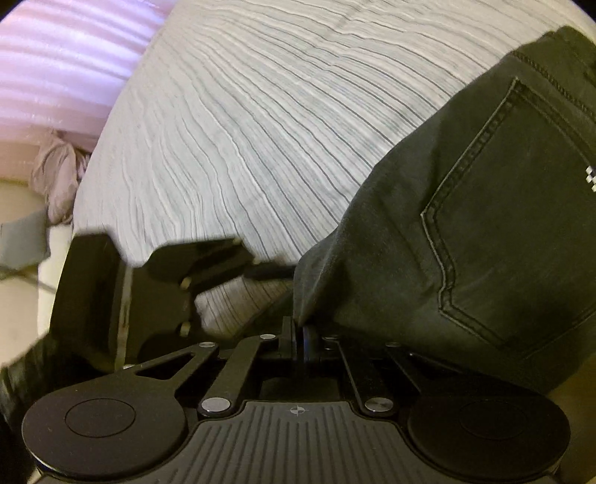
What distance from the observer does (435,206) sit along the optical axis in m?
0.15

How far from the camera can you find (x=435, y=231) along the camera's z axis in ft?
0.50

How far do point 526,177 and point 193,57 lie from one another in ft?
2.18

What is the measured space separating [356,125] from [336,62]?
9.9cm

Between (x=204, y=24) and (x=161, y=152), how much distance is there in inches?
14.56

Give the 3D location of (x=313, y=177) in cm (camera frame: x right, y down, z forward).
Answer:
(1.9, -7.4, 27.1)

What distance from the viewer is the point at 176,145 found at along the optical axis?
0.47m

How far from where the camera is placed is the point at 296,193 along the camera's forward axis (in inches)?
11.03

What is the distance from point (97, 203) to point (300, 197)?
0.89m

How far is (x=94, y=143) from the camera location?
134.3 centimetres

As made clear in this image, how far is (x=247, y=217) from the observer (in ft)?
1.05

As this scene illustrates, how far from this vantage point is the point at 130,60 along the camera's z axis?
3.613 ft

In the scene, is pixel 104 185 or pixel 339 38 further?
pixel 104 185

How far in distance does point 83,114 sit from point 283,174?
5.605ft

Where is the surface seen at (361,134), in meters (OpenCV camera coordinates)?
(0.064, -0.111, 0.241)

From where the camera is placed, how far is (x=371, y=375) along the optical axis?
6.8cm

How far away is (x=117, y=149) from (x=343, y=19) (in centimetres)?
80.0

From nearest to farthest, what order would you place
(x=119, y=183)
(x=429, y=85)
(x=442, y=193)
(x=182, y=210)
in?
(x=442, y=193), (x=429, y=85), (x=182, y=210), (x=119, y=183)

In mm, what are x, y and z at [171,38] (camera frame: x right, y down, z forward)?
(-394, -686, 628)

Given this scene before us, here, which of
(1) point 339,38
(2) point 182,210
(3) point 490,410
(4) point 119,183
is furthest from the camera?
(4) point 119,183

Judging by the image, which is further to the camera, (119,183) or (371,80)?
(119,183)

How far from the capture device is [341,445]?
0.04m

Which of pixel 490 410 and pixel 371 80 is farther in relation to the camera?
pixel 371 80
